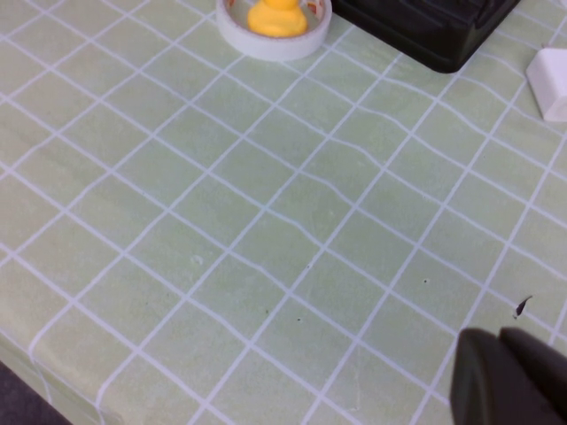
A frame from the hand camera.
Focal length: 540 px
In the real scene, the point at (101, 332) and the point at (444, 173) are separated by 248 millimeters, point to point.
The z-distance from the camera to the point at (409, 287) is 332 millimeters.
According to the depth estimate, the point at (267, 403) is 287 millimeters from the camera.
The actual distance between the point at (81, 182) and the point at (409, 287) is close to 216 millimeters.
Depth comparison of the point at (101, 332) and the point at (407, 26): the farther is the point at (407, 26).
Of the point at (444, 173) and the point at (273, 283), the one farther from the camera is the point at (444, 173).
